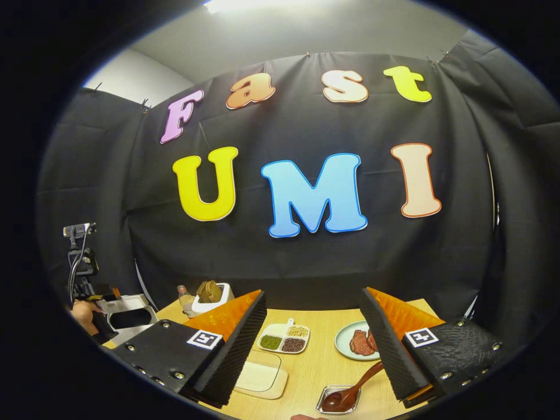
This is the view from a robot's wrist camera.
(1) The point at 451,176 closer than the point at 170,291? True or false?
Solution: true
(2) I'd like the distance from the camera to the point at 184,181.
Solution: around 0.750 m
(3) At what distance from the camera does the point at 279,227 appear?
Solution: around 0.687 m
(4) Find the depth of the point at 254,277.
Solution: around 0.714 m
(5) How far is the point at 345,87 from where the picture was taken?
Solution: around 0.627 m
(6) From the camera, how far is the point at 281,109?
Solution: around 0.694 m
